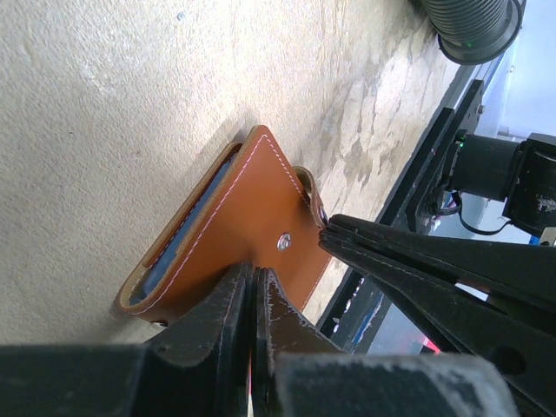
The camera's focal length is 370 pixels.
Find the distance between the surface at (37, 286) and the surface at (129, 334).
41 millimetres.

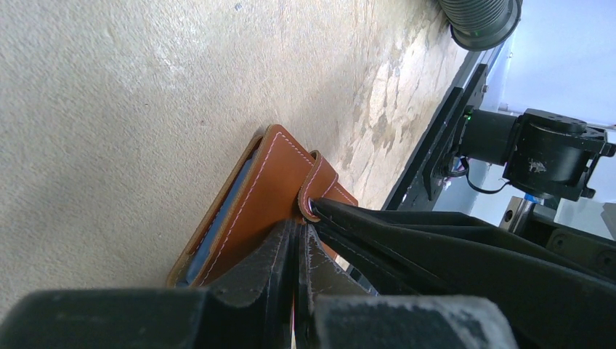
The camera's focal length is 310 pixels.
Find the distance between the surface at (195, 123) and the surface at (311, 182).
65 millimetres.

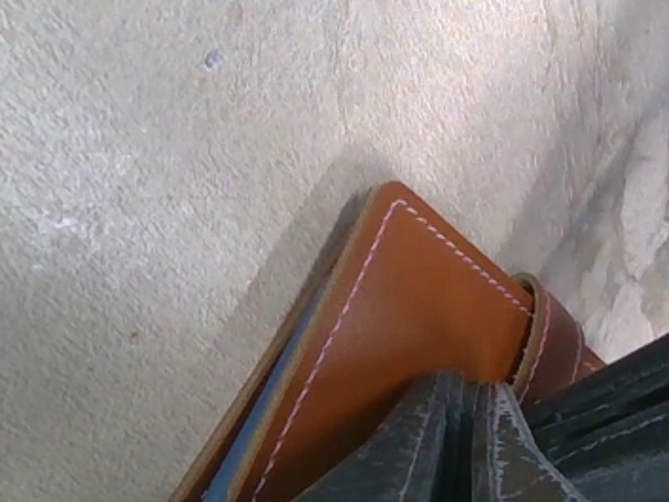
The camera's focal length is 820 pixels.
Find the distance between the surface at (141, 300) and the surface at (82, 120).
27 millimetres.

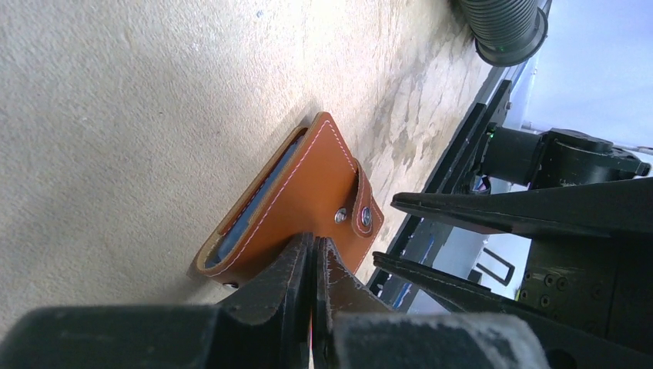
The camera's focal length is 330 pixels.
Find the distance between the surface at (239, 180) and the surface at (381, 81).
106 millimetres.

